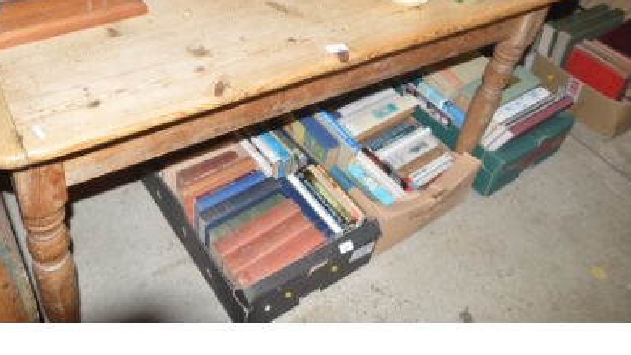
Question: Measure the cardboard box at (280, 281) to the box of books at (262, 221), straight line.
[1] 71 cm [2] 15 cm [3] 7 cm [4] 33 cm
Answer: [2] 15 cm

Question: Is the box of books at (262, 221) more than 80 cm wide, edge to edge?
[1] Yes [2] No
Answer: [2] No

